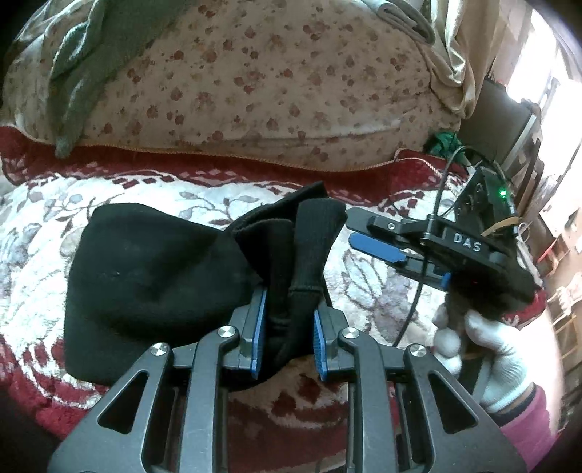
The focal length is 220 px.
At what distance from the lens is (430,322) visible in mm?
265

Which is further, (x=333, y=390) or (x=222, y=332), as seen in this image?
(x=333, y=390)

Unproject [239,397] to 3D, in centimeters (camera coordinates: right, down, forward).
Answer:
(-4.1, 13.5, 15.2)

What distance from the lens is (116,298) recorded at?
0.104 m

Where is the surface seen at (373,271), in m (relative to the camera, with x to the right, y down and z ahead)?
(0.119, 0.046, 0.297)

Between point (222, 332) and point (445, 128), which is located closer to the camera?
point (222, 332)

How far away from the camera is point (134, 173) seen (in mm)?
314

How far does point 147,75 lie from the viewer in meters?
0.314

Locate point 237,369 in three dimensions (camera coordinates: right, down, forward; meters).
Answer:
(-0.017, 0.044, 0.065)

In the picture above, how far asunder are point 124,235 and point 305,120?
0.443 metres

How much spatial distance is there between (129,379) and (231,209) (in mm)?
266

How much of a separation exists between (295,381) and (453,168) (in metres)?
0.699

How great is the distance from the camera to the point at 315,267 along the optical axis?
0.343ft

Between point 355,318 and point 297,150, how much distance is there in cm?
38.0

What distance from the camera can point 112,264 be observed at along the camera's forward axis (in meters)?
0.115

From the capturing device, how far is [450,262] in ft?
0.426

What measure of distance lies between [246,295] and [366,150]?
52.2 centimetres

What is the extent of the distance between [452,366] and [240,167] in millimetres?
441

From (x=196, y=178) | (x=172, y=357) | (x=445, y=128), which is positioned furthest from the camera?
(x=445, y=128)

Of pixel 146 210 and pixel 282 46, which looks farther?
pixel 282 46

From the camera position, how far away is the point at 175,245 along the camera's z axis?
140 mm

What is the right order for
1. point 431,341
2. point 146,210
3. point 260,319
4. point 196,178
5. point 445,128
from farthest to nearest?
point 445,128 > point 196,178 > point 431,341 > point 146,210 > point 260,319

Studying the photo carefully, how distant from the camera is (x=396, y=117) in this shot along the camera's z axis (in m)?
0.514
